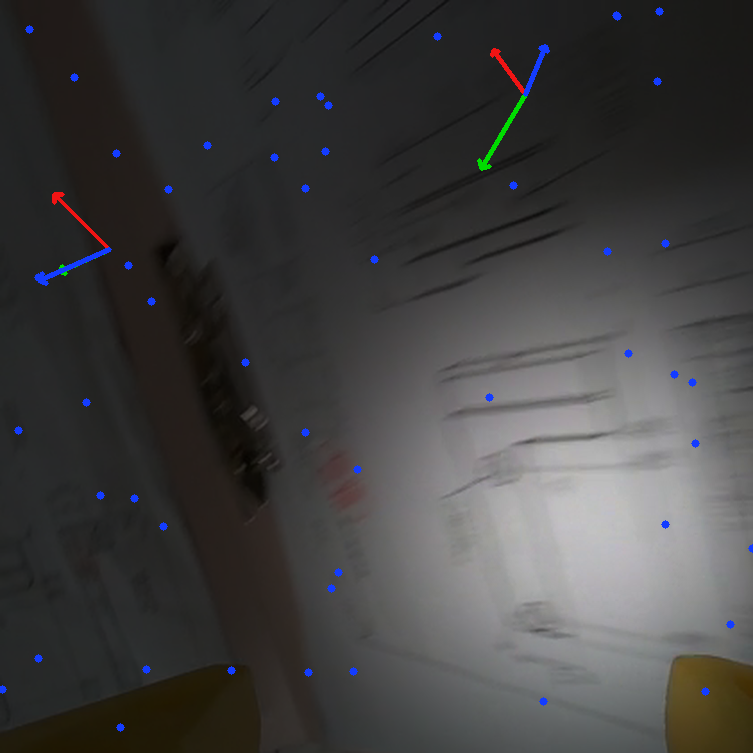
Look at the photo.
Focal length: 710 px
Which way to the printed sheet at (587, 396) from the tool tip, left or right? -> Right.
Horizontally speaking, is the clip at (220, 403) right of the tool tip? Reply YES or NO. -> NO.
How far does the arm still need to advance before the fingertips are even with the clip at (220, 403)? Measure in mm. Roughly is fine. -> 163 millimetres.
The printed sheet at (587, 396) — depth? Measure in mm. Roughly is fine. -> 132 millimetres.
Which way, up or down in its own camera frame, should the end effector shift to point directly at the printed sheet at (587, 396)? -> Up.
